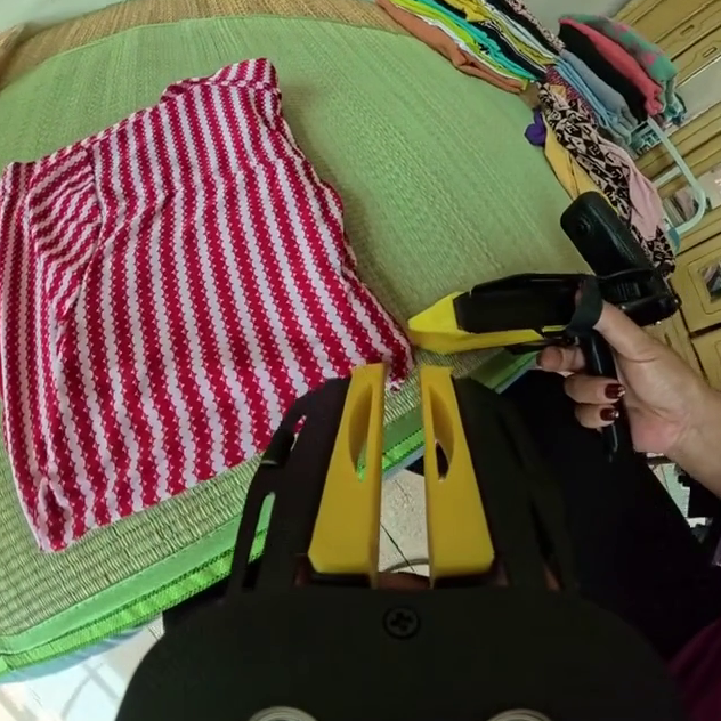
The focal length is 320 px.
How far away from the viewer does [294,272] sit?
25.3 centimetres

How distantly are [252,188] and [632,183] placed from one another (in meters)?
0.845

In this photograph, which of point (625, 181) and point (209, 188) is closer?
point (209, 188)

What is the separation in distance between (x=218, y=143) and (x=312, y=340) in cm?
24.2

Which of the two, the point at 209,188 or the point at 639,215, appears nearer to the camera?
the point at 209,188

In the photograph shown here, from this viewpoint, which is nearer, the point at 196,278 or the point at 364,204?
the point at 196,278

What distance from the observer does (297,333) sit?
241 mm

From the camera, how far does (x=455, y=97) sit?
55.9 centimetres

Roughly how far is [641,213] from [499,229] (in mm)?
512

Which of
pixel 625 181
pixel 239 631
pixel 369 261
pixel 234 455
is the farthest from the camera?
pixel 625 181

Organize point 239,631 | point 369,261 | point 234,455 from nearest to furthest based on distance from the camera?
point 239,631
point 234,455
point 369,261

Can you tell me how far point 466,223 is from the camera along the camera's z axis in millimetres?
396

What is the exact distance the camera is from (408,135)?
429mm

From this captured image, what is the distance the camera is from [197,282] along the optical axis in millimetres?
233

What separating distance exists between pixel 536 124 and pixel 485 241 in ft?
2.095

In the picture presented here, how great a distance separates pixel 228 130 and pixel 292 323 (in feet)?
0.791

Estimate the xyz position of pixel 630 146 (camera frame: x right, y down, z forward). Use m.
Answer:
(1.321, -1.145, 1.054)

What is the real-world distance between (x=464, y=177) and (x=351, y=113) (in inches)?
7.78

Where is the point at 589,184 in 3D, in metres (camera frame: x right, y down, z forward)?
(0.521, -0.432, 0.572)

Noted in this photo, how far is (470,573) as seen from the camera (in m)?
0.057

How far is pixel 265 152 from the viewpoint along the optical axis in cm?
29.0

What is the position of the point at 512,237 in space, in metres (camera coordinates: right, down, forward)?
(0.223, -0.189, 0.430)

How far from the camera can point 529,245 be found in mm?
443
